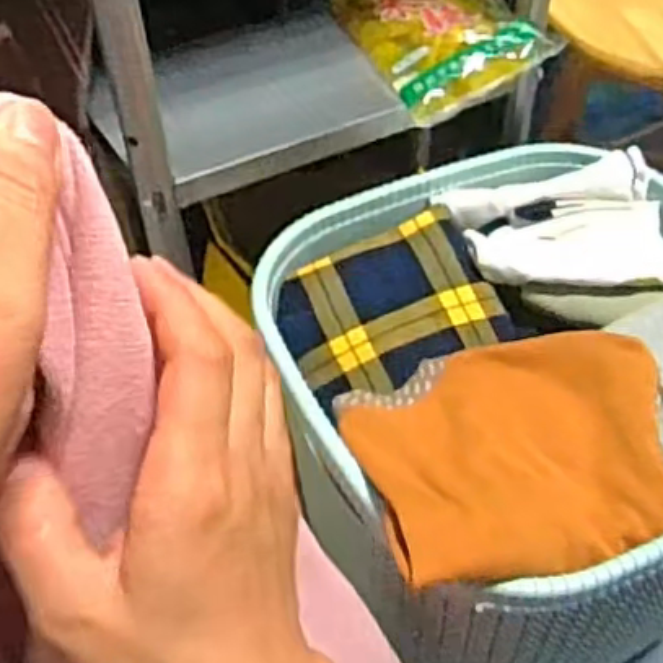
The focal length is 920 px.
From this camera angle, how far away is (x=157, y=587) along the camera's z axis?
25.8 cm

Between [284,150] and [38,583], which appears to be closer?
[38,583]

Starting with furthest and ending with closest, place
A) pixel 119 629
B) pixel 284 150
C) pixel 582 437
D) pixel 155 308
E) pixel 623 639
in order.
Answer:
pixel 623 639 > pixel 284 150 > pixel 582 437 > pixel 155 308 > pixel 119 629

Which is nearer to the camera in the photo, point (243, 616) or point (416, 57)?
point (243, 616)

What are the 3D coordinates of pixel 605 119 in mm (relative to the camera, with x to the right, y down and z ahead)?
(449, -344, 1497)

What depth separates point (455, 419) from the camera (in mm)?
664

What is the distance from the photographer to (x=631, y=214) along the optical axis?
82.1 centimetres

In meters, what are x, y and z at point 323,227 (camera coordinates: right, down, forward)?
(-0.005, -0.086, 0.782)

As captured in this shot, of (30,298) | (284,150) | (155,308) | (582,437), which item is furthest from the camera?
(284,150)

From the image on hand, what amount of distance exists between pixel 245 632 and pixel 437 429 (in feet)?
1.299

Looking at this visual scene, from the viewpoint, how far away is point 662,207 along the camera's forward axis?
2.705ft

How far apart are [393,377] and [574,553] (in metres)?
0.206

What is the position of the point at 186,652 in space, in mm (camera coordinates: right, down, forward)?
(-41, 91, 260)

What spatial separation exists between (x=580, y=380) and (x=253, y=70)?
39.7 centimetres

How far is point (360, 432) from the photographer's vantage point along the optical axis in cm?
63.9

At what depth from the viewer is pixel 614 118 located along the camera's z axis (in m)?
1.489

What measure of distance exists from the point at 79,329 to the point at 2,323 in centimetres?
5.4

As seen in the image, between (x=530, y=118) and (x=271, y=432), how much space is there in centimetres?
65.6

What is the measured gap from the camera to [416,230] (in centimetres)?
77.1

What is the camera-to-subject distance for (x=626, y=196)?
0.819m

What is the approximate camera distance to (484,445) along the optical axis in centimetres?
64.2

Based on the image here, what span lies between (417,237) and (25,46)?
12.59 inches

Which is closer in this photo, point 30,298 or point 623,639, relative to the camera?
point 30,298
